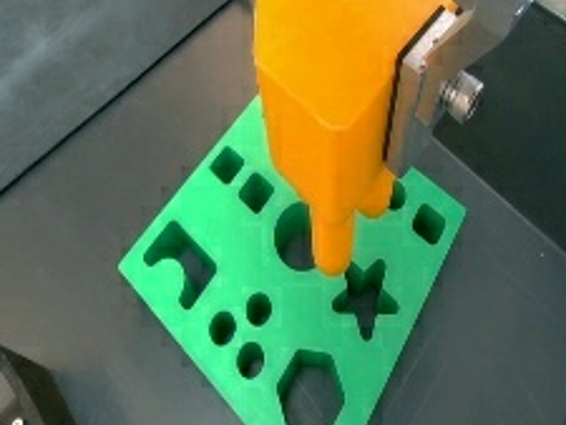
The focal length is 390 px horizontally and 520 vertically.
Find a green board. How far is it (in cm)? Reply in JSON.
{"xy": [225, 267], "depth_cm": 34.9}
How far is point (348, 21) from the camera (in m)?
0.12
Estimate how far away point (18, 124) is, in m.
0.44
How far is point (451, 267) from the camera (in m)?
0.40
